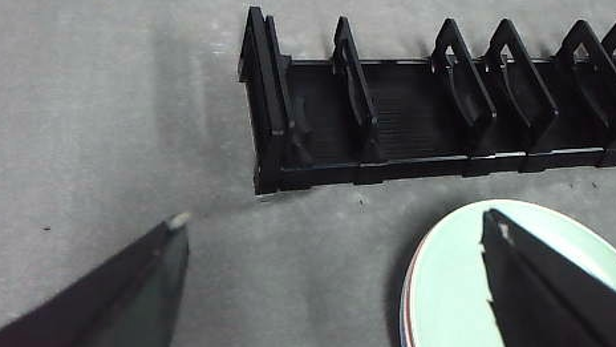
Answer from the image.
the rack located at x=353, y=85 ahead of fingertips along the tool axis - 320 millimeters
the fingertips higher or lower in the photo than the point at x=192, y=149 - lower
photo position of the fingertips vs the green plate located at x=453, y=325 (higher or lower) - higher
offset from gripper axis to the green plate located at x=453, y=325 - 79 millimeters to the right, 228 millimeters down
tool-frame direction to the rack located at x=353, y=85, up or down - down
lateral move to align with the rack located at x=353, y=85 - 12 millimeters to the right
